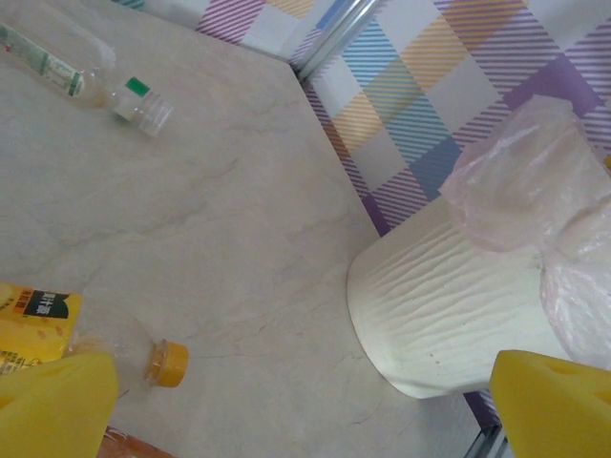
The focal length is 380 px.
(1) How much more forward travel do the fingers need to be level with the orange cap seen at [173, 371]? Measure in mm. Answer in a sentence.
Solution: Along where the gripper points, the separation between its tips and the orange cap seen at [173, 371] is 120mm.
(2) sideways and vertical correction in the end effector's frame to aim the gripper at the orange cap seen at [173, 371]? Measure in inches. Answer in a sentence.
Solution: The sideways and vertical offset from the gripper's axis to the orange cap seen at [173, 371] is 3.5in to the left and 5.0in down.
